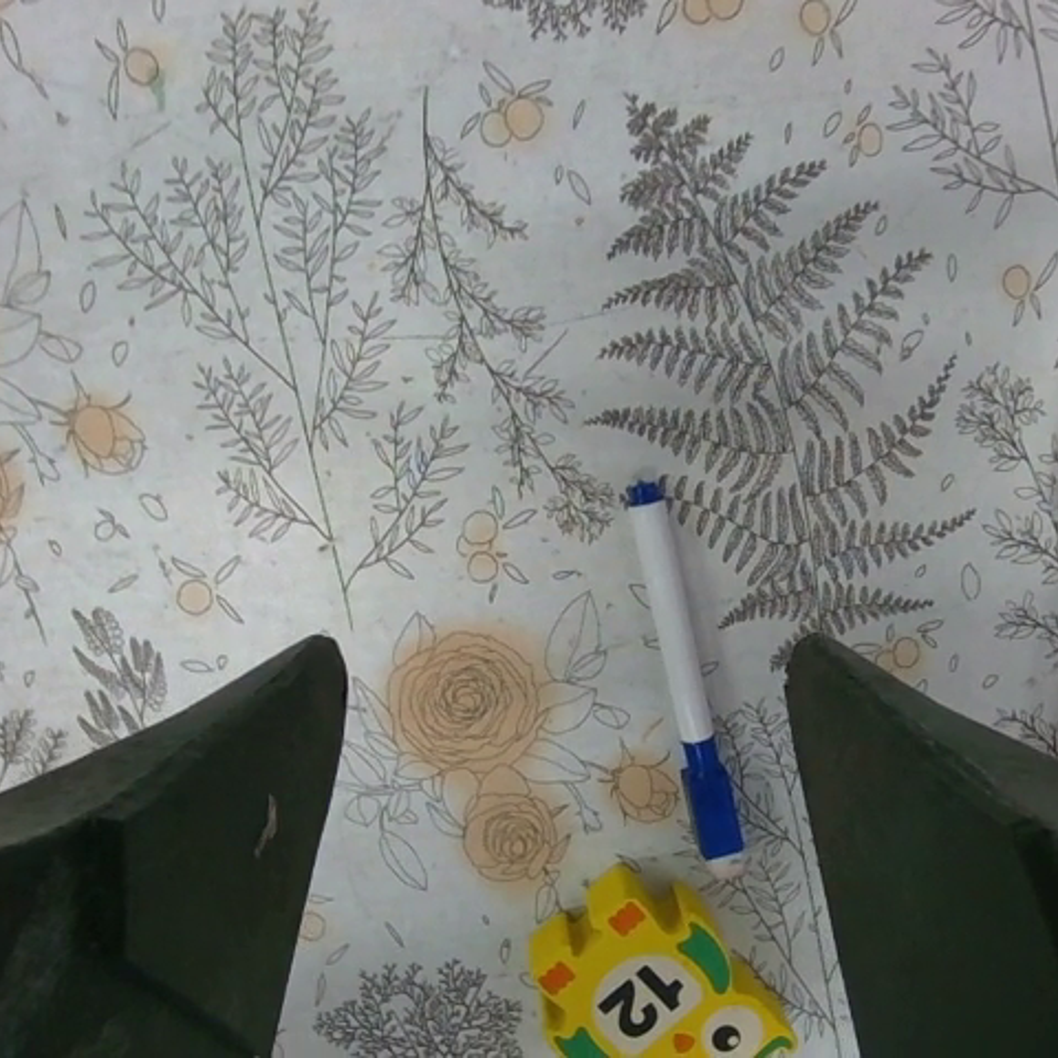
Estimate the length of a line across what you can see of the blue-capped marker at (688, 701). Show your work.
True span: about 11.5 cm
Opposite edges: (637, 484), (729, 877)
Apparent span = sqrt((729 - 637)^2 + (877 - 484)^2) = 404 px
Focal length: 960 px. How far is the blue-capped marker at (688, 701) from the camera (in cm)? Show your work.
Depth = focal length * true span / apparent span = 960 * 11.5 / 404 = 27.3 cm
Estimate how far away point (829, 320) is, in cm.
25.5
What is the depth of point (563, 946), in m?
0.257
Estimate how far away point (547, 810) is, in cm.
26.8
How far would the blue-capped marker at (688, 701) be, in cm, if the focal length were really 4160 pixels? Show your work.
Depth = focal length * true span / apparent span = 4160 * 11.5 / 404 = 118.4 cm
